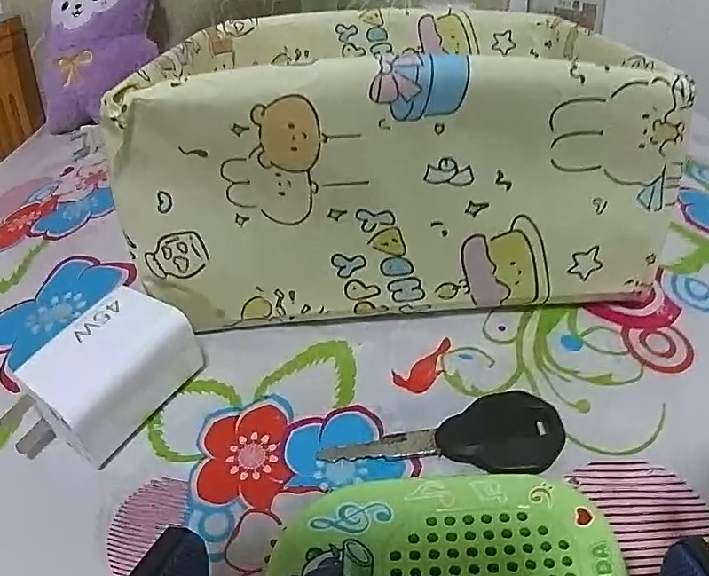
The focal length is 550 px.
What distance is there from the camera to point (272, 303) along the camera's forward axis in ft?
0.658

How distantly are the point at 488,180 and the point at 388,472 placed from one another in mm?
97

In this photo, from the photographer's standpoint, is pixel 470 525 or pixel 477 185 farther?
pixel 477 185

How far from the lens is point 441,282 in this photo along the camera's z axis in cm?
19.5

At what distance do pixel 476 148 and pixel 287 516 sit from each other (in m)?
0.123

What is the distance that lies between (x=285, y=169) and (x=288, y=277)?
43 millimetres

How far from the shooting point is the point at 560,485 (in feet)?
0.437

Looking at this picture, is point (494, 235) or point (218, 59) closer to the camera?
point (494, 235)

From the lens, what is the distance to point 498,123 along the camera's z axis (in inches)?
6.27

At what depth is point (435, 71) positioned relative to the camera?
5.87 inches

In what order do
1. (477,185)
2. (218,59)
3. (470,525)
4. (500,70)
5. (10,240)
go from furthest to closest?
1. (10,240)
2. (218,59)
3. (477,185)
4. (500,70)
5. (470,525)

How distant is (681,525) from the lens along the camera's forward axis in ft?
0.409

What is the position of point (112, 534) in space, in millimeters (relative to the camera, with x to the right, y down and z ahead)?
(-76, 70, 141)

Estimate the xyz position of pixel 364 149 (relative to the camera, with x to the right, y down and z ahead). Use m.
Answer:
(0.002, -0.042, 0.162)

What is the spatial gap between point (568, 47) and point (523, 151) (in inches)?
5.01

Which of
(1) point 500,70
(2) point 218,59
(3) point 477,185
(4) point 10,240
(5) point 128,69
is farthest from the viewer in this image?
(5) point 128,69

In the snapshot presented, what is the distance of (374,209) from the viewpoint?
17.6 cm

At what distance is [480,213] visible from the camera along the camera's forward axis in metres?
0.177

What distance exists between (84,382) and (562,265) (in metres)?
0.170

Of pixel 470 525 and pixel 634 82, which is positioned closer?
pixel 470 525

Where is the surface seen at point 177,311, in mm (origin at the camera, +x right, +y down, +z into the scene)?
(-62, 6, 184)

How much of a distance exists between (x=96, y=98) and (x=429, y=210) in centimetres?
46.1

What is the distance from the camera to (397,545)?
0.407 feet
